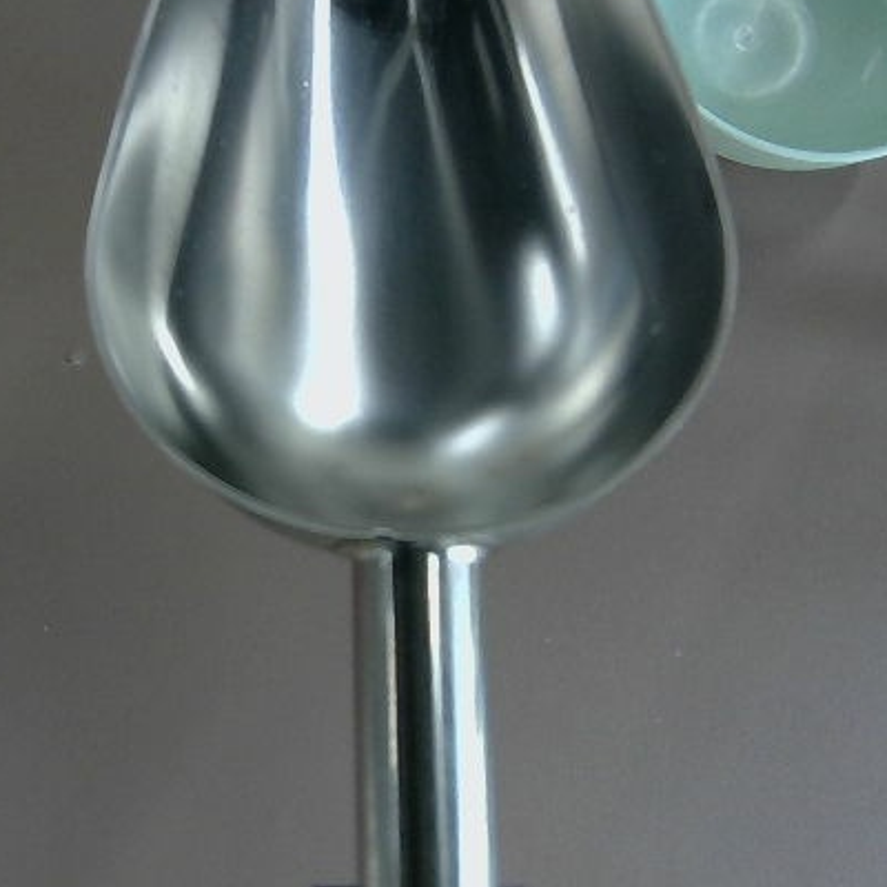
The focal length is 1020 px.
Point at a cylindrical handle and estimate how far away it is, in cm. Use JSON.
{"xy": [424, 761], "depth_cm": 11.0}
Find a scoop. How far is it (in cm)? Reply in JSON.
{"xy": [409, 240], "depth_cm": 14.2}
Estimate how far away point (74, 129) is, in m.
0.38
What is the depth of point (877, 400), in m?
0.37
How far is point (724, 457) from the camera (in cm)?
36.7
